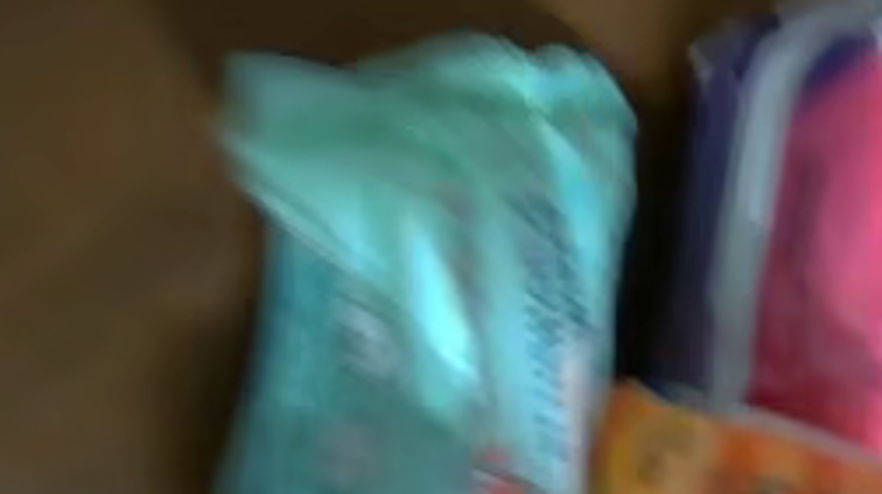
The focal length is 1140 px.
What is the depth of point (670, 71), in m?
0.205
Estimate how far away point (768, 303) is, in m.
0.172
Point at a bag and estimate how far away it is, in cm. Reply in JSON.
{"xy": [432, 166], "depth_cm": 13.9}
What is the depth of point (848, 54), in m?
0.166
